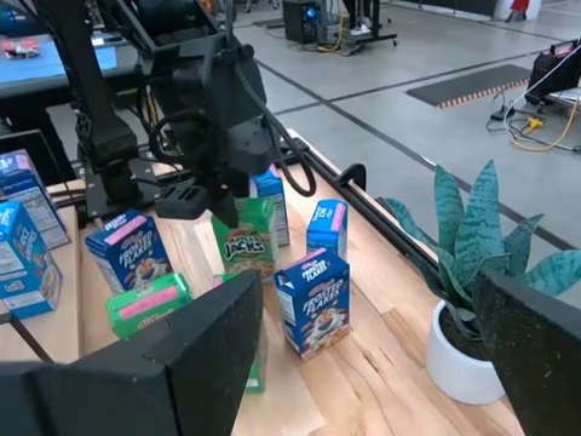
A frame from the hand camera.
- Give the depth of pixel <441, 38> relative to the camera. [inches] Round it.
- 205 inches.
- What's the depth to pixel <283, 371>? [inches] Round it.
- 18 inches.
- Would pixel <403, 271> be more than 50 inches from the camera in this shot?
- No.
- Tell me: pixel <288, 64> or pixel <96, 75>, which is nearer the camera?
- Pixel <96, 75>.
